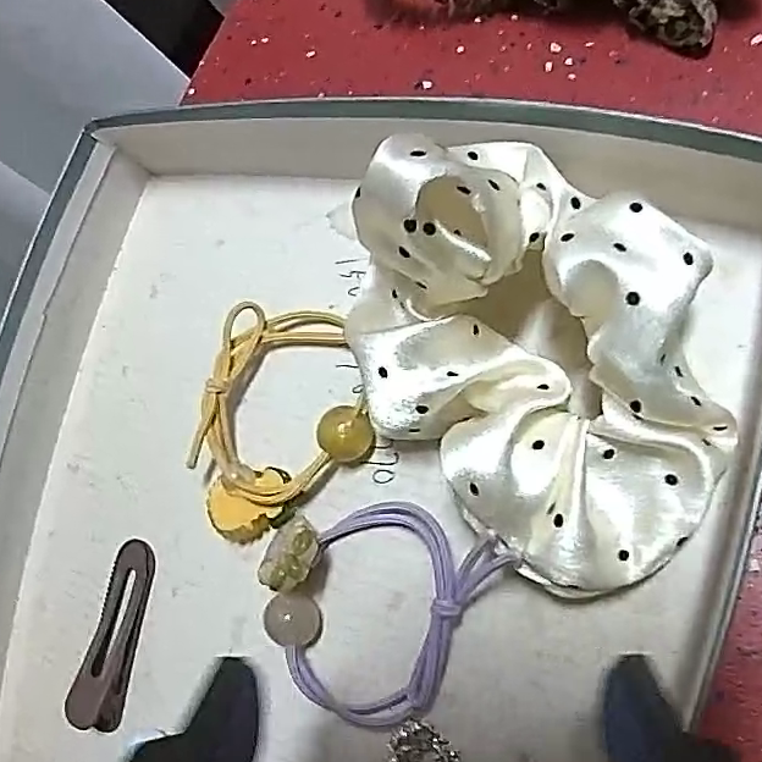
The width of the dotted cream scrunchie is 3.3 in.
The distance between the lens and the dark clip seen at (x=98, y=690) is 7.6 in.
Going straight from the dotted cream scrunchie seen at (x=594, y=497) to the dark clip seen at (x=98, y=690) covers 5.7 in.
